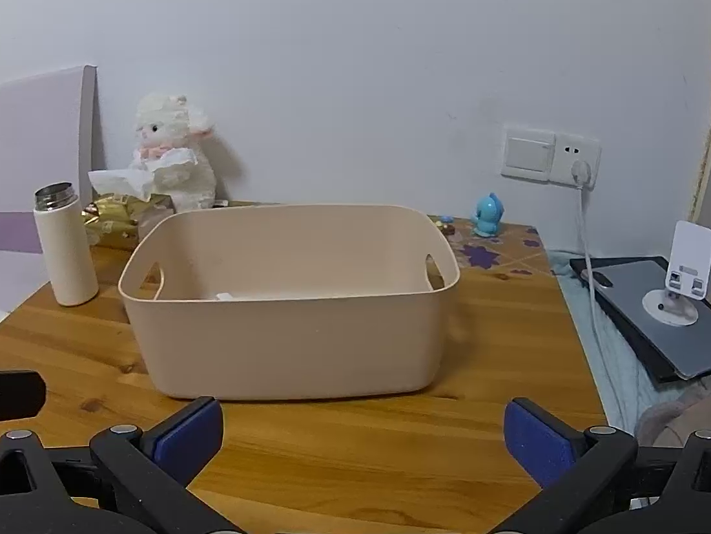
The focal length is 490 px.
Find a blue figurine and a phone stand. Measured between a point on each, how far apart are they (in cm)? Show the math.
Blue figurine: pixel (487, 214), depth ≈ 76.3 cm
Phone stand: pixel (671, 317), depth ≈ 64.4 cm
Offset across the image ≈ 32.1 cm
Depth offset = 76.3 − 64.4 = 11.9 cm
Straight-line distance = √(offset across the image² + depth offset²) = √(32.1² + 11.9²) = 34.2 cm
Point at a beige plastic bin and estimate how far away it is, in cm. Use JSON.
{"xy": [296, 349], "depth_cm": 38.8}
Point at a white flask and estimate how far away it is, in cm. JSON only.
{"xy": [65, 245], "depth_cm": 51.8}
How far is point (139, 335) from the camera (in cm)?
37.5
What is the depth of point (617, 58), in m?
0.670
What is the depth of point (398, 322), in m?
0.388
